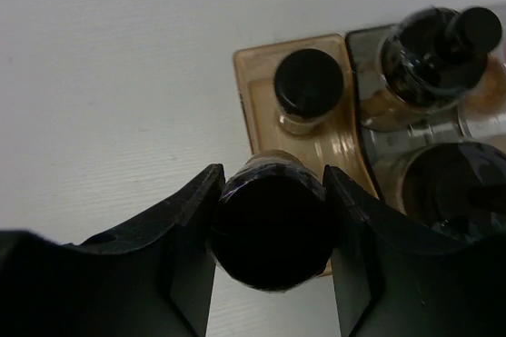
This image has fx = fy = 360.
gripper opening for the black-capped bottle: 3.7 centimeters.
